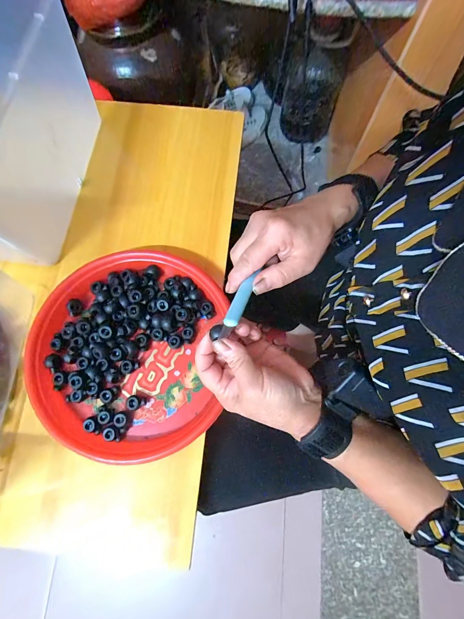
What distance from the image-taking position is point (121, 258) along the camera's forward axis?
1.149 feet

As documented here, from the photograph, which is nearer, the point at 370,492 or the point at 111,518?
the point at 370,492

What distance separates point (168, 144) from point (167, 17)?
1.883 feet

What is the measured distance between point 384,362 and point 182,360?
22.2cm

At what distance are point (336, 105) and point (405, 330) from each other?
917mm

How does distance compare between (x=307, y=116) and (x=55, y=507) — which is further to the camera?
(x=307, y=116)

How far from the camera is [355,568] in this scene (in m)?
0.667

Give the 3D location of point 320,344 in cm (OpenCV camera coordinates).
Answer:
(11.9, 4.9, 36.6)

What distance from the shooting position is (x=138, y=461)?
11.35 inches

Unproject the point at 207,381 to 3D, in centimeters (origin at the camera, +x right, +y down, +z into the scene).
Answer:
(-2.3, 6.9, 25.8)

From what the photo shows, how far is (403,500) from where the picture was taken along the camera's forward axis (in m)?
0.228

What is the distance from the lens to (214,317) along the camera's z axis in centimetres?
34.4

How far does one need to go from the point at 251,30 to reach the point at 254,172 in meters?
0.408

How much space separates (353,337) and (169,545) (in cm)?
31.2

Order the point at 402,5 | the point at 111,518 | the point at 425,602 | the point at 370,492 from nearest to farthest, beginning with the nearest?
the point at 370,492 < the point at 111,518 < the point at 402,5 < the point at 425,602

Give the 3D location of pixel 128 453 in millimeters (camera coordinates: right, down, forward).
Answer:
(-111, 157, 294)

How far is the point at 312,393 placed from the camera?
24.8 centimetres

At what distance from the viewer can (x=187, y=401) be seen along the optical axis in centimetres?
32.5

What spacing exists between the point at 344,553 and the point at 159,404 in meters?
0.737

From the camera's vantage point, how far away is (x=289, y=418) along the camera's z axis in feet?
0.760

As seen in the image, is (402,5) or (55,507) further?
(402,5)

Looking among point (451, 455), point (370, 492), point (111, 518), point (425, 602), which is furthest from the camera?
point (425, 602)

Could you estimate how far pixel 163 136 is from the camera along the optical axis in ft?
1.385
